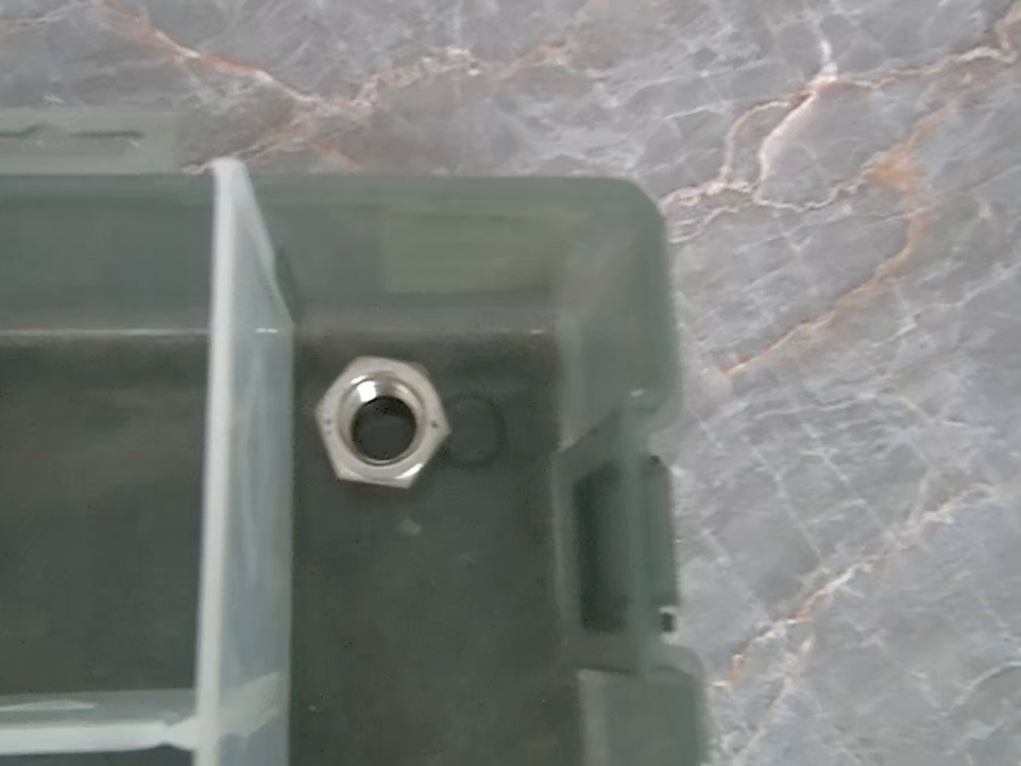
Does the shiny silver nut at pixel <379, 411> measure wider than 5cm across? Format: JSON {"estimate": false}
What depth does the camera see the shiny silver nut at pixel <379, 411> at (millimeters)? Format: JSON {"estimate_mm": 147}
